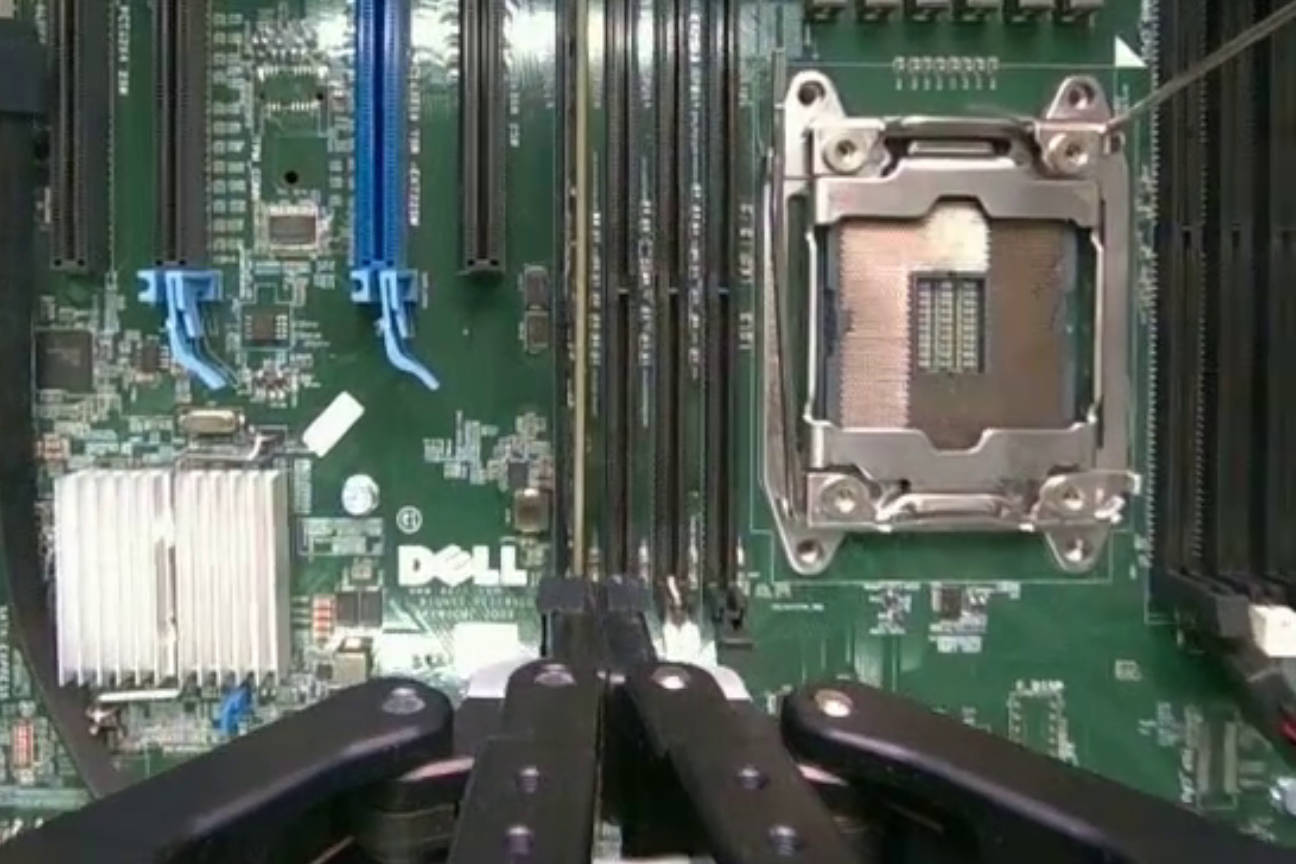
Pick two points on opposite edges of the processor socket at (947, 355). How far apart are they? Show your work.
Actual size ≈ 8.3 cm
Edge pixels: (945, 120), (949, 531)
Size in pixels = √((949 − 945)² + (531 − 120)²) = 411 px
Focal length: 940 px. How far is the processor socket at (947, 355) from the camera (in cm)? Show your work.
Depth = focal length × actual size ÷ size in pixels = 940 × 8.3 ÷ 411 = 19.0 cm
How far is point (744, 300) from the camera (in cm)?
19.2
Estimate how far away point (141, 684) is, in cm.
19.0
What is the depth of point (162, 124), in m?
0.187
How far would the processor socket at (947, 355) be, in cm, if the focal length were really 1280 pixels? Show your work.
Depth = focal length × actual size ÷ size in pixels = 1280 × 8.3 ÷ 411 = 25.8 cm
